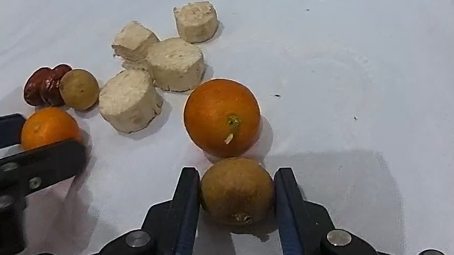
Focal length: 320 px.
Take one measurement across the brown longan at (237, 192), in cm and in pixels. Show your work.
True size: about 2.5 cm
Endpoints: (237, 157), (237, 224)
Size in the image = 224 - 157 = 67 px
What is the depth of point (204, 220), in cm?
12.6
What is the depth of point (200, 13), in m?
0.193
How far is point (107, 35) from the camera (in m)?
0.224
